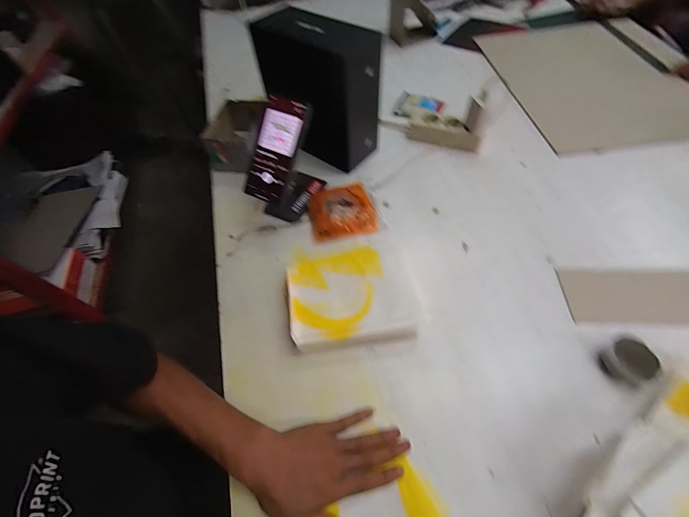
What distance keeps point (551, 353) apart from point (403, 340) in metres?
0.21

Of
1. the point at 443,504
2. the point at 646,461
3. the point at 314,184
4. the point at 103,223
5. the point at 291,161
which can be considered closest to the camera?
the point at 646,461

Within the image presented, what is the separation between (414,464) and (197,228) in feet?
4.93

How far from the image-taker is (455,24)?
1037 millimetres

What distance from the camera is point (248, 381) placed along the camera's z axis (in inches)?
17.86

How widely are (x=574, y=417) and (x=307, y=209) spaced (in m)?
0.52

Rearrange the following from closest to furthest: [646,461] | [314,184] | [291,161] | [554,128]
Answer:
[646,461], [291,161], [314,184], [554,128]

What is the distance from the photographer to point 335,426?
0.40 m

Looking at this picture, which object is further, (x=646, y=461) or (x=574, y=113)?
(x=574, y=113)

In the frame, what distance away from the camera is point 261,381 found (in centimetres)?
45.2

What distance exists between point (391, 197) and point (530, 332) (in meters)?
0.34

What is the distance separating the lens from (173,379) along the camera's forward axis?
388mm

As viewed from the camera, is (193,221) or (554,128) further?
(193,221)

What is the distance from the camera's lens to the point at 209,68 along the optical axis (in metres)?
0.96

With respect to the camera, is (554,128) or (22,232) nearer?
(554,128)

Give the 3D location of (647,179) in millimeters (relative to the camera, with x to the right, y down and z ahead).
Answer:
(595, -155, 621)

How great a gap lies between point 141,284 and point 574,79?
5.778 feet

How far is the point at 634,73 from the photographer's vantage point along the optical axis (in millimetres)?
797

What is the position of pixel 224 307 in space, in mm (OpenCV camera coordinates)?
(-198, 80, 520)

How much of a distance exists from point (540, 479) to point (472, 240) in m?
0.35

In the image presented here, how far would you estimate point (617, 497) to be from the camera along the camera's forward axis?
0.951ft

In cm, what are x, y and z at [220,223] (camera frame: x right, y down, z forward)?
(-24.6, -6.9, 62.7)

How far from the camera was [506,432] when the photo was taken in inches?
15.52
